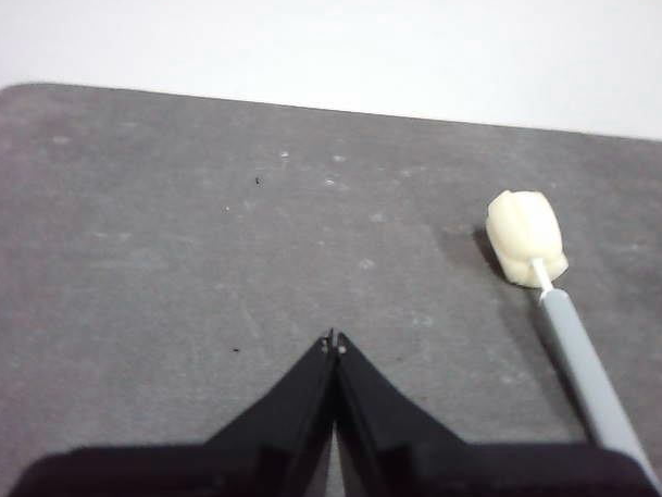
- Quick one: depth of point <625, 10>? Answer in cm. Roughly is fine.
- ~68 centimetres
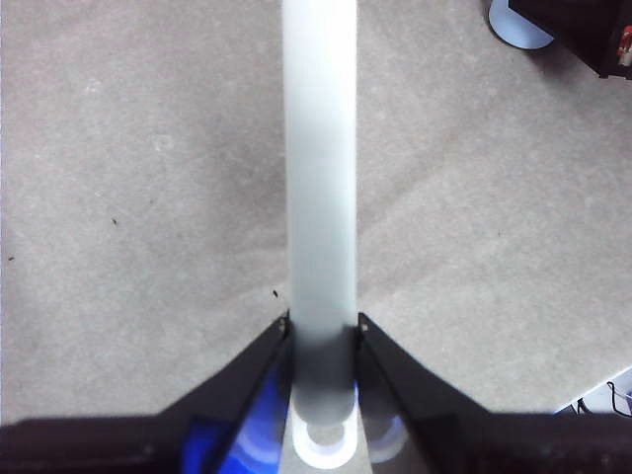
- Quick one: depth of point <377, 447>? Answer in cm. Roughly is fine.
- ~10 centimetres
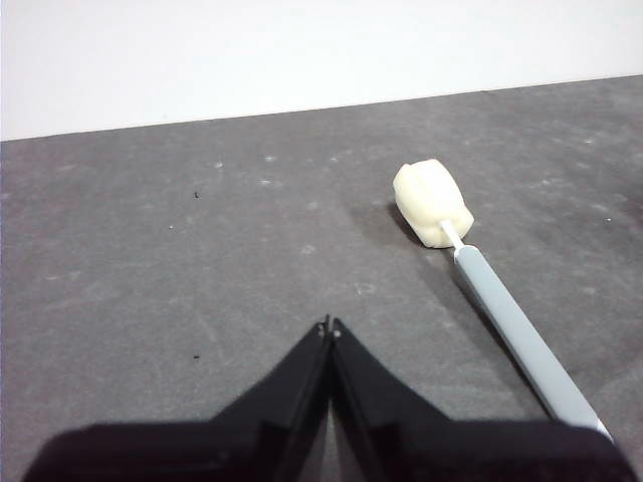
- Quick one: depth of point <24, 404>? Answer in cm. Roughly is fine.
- ~26 centimetres
